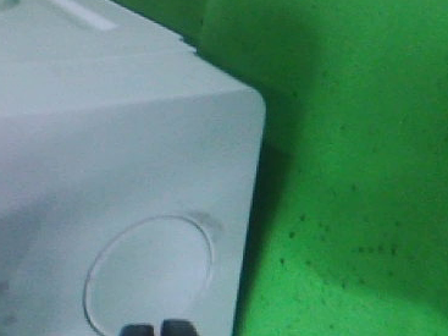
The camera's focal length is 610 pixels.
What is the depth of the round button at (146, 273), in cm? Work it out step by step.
Actual size ≈ 3.2 cm
Endpoints: (85, 298), (210, 249)
Apparent size = sqrt((210 - 85)^2 + (298 - 249)^2) = 134 px
Distance from the camera = focal length * actual size / apparent size = 610 * 3.2 / 134 = 14.6 cm
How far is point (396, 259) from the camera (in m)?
0.13
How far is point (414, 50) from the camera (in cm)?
12.2
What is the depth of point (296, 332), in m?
0.16
